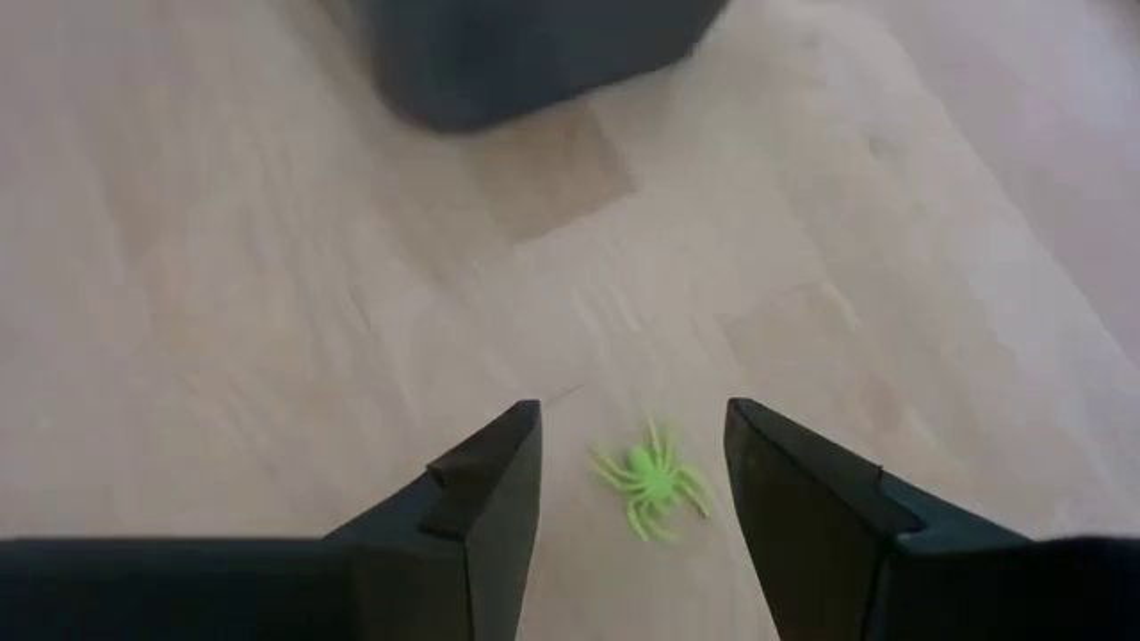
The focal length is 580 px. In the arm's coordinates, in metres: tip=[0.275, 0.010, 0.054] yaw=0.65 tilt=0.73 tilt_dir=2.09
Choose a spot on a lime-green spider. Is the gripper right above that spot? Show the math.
Lime-green spider: pixel (651, 481)
Going straight down, the gripper lands at: (580, 465)
Error right in the image ≈ 0.021 m
Error up in the image ≈ -0.004 m
Image right, in the arm's axes = (cos(yaw), sin(yaw)) = (cos(0.65), sin(0.65)) = (0.796, 0.605)
Image up, in the arm's axes = (-sin(yaw), cos(yaw)) = (-0.605, 0.796)
Move = error right × image right + error up × image up = 0.021 × (0.796, 0.605) + (-0.004) × (-0.605, 0.796) = (0.019, 0.010) m
Goal = tip + move = (0.275, 0.010) + (0.019, 0.010) = (0.294, 0.020) m
Length of the move = √(0.019² + 0.010²) = 0.021 m
Lined up (within 0.02 m)? 0.021 ≥ 0.02, so no
